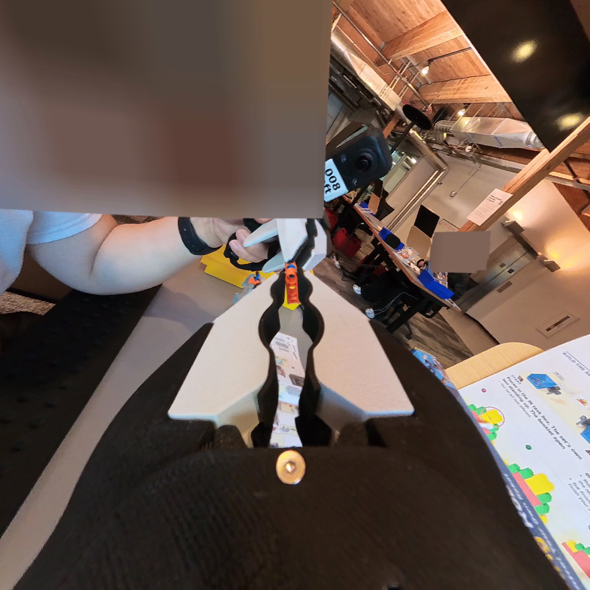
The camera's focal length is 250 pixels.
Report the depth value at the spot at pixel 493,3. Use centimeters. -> 193.4 cm
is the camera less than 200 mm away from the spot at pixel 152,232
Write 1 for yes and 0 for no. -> 0
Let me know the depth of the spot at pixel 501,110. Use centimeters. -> 454.0 cm
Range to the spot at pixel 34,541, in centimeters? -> 21.4 cm
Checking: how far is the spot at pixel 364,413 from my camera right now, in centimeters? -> 6.4 cm
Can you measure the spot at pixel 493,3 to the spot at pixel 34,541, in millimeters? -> 3509 mm
